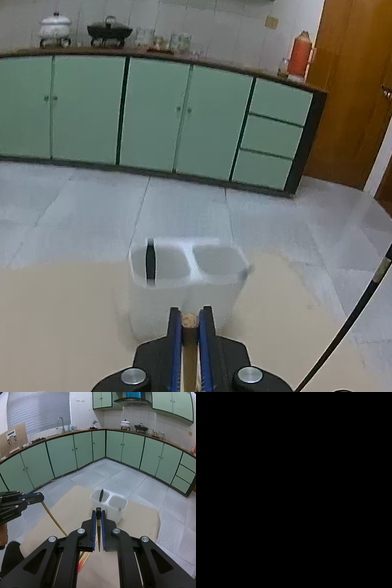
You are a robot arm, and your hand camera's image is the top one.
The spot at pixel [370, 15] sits 185.8 centimeters from the camera.
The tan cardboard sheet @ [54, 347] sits 34.3 centimeters from the camera.
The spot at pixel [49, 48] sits 161.5 centimeters from the camera.
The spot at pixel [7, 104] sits 169.7 centimeters from the camera.
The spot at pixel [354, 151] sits 244.3 centimeters from the camera.
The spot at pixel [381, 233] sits 194.2 centimeters from the camera.
